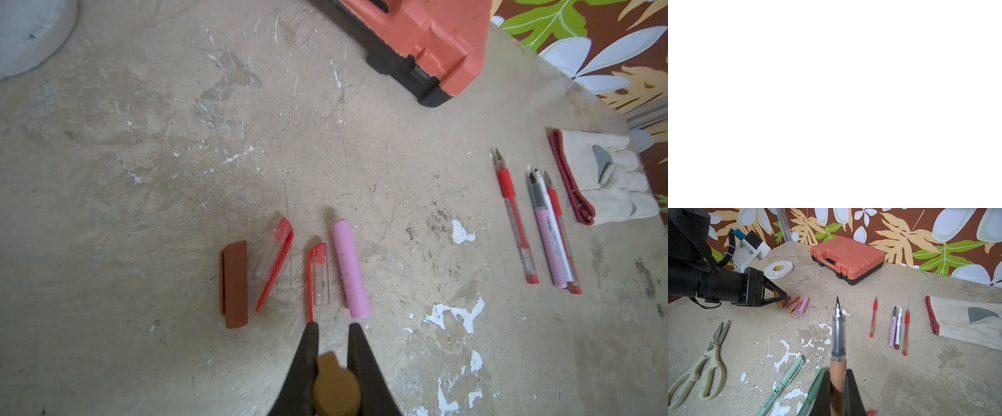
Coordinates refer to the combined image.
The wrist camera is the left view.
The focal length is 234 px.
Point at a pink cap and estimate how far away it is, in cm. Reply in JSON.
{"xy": [351, 267], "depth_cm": 14.6}
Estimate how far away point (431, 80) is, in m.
0.210
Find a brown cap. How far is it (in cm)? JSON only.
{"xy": [234, 284], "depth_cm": 12.4}
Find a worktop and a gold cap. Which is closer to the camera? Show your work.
Worktop: pixel (145, 180), depth ≈ 12.8 cm
Gold cap: pixel (336, 387), depth ≈ 6.1 cm
Depths: 6.1 < 12.8
Answer: gold cap
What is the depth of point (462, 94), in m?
0.273
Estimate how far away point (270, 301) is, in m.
0.137
